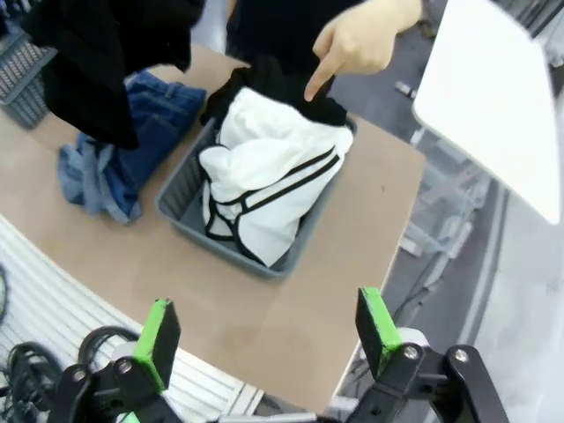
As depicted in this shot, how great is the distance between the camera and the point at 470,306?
1537 mm

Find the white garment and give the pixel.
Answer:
(263, 186)

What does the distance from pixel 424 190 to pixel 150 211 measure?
146.0 cm

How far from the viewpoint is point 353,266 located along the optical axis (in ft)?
1.911

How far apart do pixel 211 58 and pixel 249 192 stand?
412 millimetres

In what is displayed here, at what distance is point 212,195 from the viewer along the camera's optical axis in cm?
50.0

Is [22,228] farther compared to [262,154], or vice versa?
[22,228]

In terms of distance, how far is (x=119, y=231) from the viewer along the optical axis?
541mm

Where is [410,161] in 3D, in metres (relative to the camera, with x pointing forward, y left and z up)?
(0.675, -0.288, 0.129)

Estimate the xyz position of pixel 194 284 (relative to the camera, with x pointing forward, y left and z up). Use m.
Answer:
(0.534, 0.152, -0.112)

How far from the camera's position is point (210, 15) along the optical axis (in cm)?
189.5

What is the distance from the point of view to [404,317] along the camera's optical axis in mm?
1468

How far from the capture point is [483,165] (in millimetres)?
730

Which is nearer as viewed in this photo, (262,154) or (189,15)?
(189,15)

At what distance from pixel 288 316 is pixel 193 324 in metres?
0.164

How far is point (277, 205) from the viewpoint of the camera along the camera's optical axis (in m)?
0.505

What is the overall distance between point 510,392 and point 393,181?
116.9 centimetres

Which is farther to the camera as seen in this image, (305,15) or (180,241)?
(305,15)
